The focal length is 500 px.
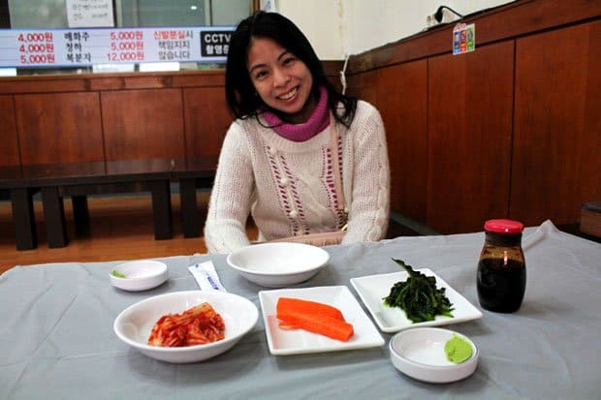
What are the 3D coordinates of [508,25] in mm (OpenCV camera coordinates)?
(750, -630, 1819)

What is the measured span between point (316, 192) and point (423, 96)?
4.44ft

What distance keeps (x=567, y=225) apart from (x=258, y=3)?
3.67 m

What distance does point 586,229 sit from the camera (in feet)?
3.66

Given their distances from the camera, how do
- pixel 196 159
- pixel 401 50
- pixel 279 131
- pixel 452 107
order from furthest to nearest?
pixel 196 159 > pixel 401 50 > pixel 452 107 > pixel 279 131

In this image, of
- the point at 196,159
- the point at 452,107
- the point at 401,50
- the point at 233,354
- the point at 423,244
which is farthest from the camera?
the point at 196,159

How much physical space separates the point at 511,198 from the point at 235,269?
4.38ft

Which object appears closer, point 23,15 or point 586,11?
point 586,11

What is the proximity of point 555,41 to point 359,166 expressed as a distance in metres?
0.78

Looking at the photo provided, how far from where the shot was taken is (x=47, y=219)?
9.86 feet

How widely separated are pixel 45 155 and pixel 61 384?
3.90 metres

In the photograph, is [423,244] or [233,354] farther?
[423,244]

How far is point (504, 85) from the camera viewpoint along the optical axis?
1886 mm

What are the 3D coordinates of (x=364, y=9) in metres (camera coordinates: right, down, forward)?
(0.44, -1.31, 3.45)

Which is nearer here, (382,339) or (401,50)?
(382,339)

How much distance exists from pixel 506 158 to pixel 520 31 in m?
0.45

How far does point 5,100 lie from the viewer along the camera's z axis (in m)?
3.91

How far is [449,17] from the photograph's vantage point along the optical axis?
2.28 m

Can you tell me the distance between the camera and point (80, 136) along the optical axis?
402 centimetres

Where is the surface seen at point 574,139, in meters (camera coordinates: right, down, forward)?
(0.85, -0.19, 1.56)

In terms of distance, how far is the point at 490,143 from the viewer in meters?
2.00

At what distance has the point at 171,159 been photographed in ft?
12.7

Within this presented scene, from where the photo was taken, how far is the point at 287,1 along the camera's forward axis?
3.89m
